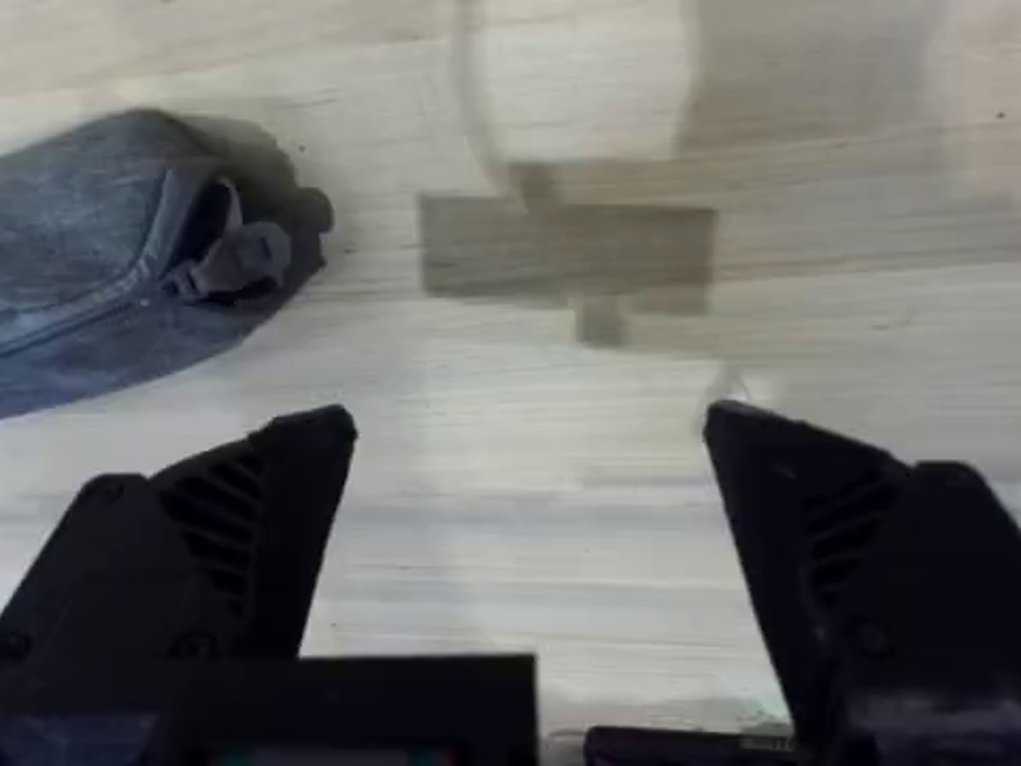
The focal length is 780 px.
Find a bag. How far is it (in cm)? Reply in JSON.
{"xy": [37, 269], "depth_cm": 23.8}
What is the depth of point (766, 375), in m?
0.29
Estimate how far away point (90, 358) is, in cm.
25.1
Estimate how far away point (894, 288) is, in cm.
26.2
